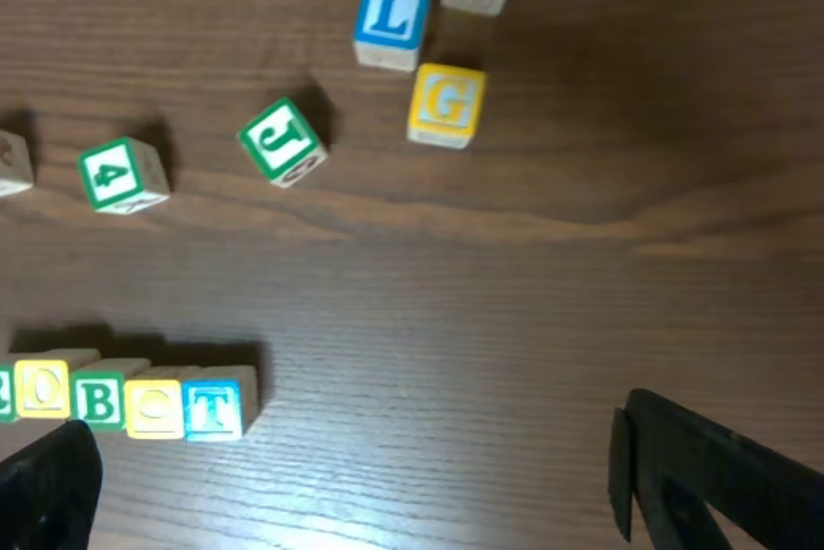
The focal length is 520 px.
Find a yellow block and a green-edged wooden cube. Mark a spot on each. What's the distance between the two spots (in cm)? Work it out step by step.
Yellow block: at (154, 414), depth ~ 25.5 cm
Green-edged wooden cube: at (278, 138), depth ~ 24.6 cm
Gap across the image ~ 14.9 cm
Depth gap = 25.5 - 24.6 = 0.9 cm
Total distance = sqrt(gap across the image**2 + depth gap**2) = sqrt(14.9**2 + 0.9**2) = 14.9 cm
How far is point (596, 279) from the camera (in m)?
0.260
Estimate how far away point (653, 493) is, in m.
0.085
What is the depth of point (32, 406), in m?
0.263
